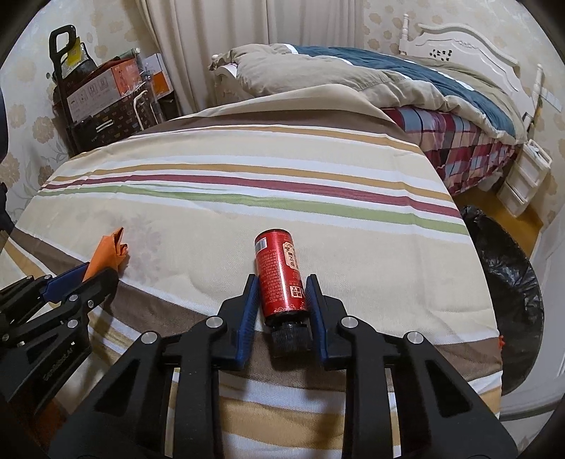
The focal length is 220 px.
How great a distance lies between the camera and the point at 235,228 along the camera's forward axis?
0.514 feet

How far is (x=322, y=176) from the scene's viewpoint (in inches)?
7.52

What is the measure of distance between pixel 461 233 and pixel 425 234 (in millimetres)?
43

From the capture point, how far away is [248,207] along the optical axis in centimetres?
17.0

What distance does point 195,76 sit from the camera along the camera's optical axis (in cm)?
135.8

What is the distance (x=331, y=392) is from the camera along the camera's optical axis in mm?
85

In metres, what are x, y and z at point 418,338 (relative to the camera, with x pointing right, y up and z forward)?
(0.051, -0.042, 0.063)

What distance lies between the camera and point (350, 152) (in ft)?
0.707

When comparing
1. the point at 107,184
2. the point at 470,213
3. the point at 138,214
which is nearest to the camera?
the point at 138,214

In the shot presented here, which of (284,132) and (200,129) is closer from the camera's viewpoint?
(284,132)

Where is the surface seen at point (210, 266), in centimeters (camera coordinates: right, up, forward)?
(-4.8, -2.5, 13.8)

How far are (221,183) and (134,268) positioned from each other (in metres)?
0.108

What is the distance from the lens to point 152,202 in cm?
18.3

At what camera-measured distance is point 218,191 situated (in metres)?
0.185

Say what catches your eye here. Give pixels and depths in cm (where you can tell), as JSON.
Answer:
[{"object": "red bottle", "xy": [281, 272], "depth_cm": 10.9}, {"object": "trolley", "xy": [94, 88]}, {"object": "orange paper scrap", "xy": [109, 250], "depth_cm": 12.1}, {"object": "rumpled duvet", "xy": [353, 77], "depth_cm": 31.5}, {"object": "black bag", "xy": [509, 282]}]

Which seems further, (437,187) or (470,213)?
(470,213)

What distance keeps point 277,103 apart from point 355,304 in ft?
0.876

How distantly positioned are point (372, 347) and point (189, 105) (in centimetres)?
197.8
